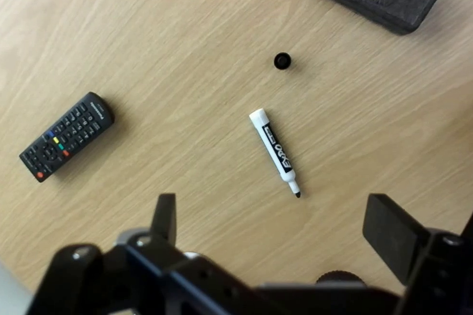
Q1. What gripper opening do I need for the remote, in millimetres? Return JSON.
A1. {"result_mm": 50}

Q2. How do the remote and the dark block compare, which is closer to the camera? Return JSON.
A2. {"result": "dark block"}

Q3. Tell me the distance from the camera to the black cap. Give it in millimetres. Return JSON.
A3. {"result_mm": 377}

